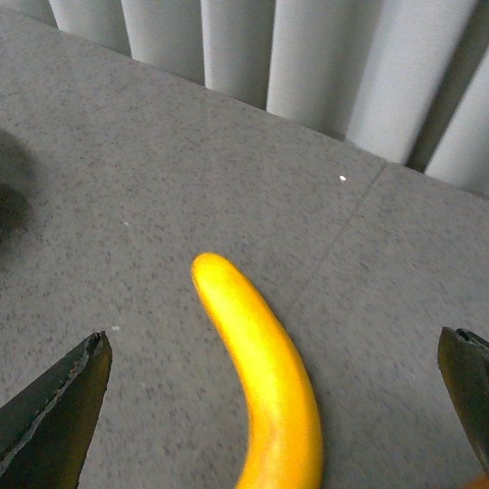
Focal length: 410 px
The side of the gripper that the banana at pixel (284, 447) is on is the right.
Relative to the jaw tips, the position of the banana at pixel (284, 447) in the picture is lower.
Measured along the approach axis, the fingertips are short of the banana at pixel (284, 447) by 4.8 centimeters.
